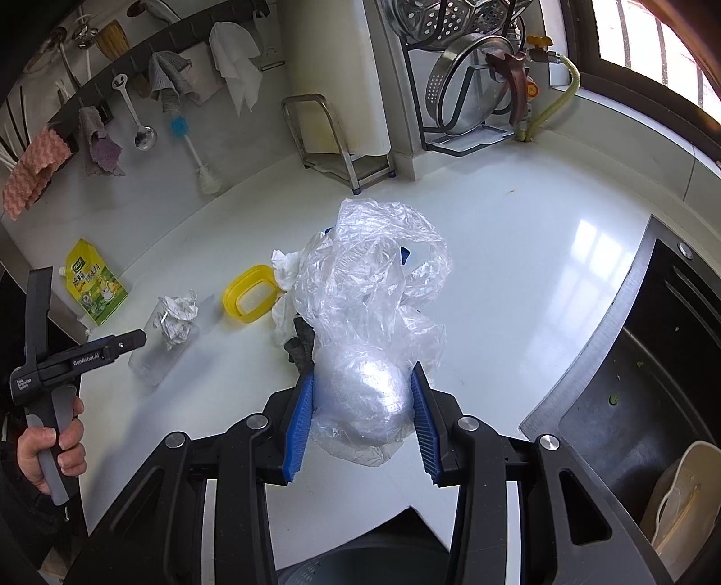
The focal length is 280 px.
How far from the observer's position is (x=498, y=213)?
0.308 metres

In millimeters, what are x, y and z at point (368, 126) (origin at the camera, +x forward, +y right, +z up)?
(280, 8, 217)

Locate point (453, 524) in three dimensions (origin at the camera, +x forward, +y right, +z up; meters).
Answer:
(0.138, 0.062, -0.147)

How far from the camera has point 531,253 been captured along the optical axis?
258 millimetres

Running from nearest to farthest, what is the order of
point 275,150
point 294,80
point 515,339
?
1. point 515,339
2. point 294,80
3. point 275,150

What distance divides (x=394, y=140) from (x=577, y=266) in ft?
1.042

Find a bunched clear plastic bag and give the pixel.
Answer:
[365, 315]

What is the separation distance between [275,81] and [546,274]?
1.816 ft

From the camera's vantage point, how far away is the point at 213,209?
1.605 feet

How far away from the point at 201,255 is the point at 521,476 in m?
0.513

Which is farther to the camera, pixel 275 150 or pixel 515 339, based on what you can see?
pixel 275 150

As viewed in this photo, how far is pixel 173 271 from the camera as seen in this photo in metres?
0.429

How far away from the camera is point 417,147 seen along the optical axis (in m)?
0.368

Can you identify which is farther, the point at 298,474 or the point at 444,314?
the point at 444,314

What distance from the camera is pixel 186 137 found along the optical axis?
1.204 ft

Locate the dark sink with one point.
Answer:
[631, 383]

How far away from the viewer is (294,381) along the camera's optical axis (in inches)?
9.34

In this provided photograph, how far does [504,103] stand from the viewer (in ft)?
1.076

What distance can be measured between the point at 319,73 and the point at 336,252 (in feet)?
1.136
